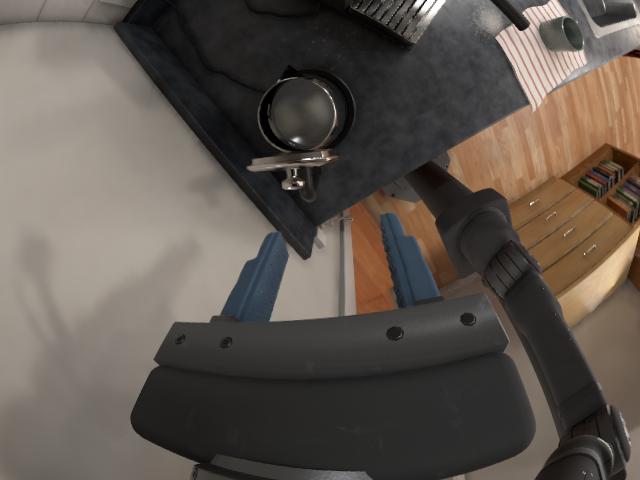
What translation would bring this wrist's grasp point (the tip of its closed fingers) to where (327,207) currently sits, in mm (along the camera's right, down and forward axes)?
(8, -65, 345)

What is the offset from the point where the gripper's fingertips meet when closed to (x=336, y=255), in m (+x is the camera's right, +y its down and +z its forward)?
(0.034, 0.041, 0.453)

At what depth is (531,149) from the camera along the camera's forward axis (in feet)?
3.68

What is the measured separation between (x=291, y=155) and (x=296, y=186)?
3.1 cm

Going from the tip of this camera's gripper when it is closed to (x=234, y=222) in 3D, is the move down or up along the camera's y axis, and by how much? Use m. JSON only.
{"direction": "up", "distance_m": 0.022}

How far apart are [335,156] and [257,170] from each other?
74 mm

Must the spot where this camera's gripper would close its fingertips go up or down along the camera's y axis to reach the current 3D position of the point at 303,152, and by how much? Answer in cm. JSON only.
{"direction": "up", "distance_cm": 8.0}

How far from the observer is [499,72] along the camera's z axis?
0.31m

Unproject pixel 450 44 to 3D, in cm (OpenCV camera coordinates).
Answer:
(24.0, -35.9, 29.8)

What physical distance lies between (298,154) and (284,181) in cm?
3.2

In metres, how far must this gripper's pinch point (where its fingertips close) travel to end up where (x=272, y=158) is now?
0.11

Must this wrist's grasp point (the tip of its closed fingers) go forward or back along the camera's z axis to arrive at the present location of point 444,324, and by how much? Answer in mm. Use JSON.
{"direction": "back", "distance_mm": 99}

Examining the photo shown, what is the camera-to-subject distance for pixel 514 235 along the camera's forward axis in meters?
0.46

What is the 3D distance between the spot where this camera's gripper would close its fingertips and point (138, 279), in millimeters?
169

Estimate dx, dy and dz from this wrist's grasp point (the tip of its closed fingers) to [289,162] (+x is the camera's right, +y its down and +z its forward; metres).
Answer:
(-0.035, -0.066, 0.053)

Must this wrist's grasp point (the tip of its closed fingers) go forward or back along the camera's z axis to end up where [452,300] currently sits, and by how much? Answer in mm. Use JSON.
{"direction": "back", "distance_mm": 93}

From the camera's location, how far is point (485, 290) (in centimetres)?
149.0

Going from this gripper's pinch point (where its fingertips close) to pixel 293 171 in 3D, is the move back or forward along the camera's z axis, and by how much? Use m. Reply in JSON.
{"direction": "forward", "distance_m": 0.072}

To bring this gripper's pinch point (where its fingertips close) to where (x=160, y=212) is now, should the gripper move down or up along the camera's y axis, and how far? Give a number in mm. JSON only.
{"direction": "up", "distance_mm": 27}

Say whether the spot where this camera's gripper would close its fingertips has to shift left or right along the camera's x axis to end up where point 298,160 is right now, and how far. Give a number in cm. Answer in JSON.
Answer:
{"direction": "left", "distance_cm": 2.7}
